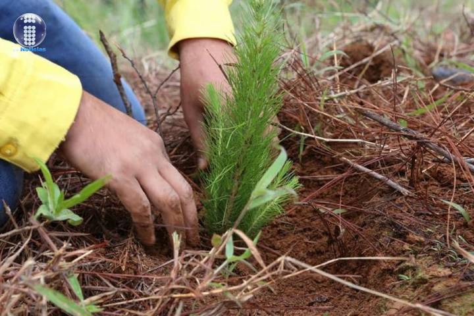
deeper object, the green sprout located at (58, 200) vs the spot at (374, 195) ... the spot at (374, 195)
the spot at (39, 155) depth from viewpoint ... 938 mm
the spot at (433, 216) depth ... 976 mm
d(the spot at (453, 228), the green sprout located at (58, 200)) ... 436 mm
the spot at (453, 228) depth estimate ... 940 mm
